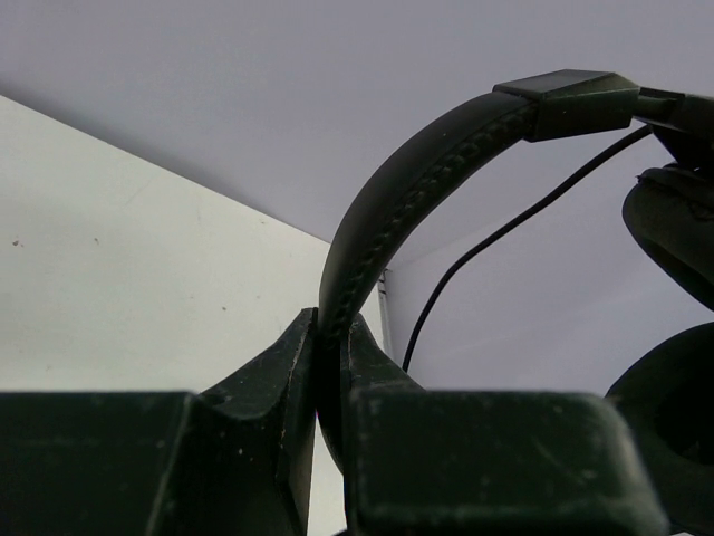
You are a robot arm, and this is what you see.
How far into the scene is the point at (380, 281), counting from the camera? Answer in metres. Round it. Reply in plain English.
The depth of the point at (380, 281) is 1.07 m.
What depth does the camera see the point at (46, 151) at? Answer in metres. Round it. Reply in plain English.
From the viewpoint of this photo, the point at (46, 151) is 0.59 m away.
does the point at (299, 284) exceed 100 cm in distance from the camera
nope
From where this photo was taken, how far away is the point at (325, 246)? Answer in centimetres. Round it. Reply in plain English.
The point at (325, 246) has a depth from the camera of 95 cm.
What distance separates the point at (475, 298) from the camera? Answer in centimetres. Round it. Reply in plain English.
The distance between the lens and the point at (475, 298) is 91 cm.
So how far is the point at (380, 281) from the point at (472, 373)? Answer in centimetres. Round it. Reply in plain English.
The Euclidean distance from the point at (380, 281) to the point at (472, 373) measures 32 cm.
